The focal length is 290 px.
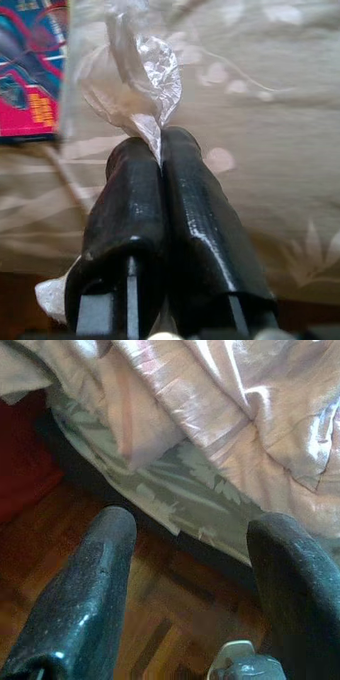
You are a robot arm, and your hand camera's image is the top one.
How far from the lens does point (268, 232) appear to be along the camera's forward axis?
0.221 metres

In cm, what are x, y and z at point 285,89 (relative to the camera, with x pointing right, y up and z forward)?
(9.2, 6.5, 23.3)

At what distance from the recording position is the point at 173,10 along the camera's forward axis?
0.851 ft

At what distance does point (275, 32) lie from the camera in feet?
0.811

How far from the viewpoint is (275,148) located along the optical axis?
22.2cm

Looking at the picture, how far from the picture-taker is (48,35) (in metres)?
0.248

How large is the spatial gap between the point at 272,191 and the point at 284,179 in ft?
0.043

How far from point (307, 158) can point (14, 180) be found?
0.234 meters

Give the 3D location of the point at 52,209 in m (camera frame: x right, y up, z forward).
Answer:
(-0.098, -0.033, 0.226)

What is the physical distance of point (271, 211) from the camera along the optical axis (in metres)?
0.218

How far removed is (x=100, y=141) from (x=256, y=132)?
0.406ft

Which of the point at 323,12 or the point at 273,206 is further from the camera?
the point at 323,12

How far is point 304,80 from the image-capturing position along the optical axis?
0.768ft

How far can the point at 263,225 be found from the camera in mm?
220

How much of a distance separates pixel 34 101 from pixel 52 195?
0.267 ft

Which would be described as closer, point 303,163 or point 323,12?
point 303,163

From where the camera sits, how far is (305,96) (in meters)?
0.231

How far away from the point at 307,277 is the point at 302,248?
23 mm

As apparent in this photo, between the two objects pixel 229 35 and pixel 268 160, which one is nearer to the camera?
pixel 268 160

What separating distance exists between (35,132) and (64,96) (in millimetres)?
39

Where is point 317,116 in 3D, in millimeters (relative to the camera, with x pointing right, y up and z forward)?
(114, 41, 226)
